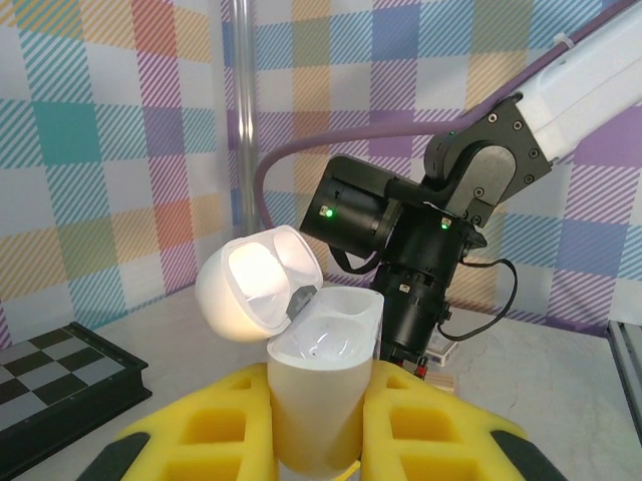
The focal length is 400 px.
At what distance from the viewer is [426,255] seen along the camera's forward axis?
0.287 metres

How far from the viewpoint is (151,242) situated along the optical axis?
0.734 m

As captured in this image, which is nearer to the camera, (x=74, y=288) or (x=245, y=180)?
(x=74, y=288)

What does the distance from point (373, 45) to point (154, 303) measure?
62.4 cm

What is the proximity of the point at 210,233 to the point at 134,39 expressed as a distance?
0.393 meters

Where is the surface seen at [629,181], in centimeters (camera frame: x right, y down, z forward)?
(47.9, -9.1, 59.4)

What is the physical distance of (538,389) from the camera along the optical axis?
0.476 metres

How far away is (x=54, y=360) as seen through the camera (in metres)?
0.461

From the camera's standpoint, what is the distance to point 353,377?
7.0cm

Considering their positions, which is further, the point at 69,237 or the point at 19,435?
the point at 69,237

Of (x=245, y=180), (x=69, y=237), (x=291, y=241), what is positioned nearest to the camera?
(x=291, y=241)

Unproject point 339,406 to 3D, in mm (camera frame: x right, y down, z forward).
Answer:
(4, 30, 71)

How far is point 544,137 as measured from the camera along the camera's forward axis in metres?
0.259

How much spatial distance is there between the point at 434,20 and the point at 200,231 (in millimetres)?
602

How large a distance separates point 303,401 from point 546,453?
42.5cm

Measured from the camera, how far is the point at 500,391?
47.2cm

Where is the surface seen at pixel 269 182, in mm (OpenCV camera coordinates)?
(-107, -138, 924)

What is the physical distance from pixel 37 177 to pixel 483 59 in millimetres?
712

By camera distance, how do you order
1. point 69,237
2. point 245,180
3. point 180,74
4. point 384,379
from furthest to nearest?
point 245,180 → point 180,74 → point 69,237 → point 384,379

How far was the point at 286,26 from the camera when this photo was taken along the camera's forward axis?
2.653 feet

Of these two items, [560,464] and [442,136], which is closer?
[442,136]

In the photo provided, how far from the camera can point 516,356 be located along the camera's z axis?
21.54 inches

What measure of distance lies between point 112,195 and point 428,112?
57.0 cm
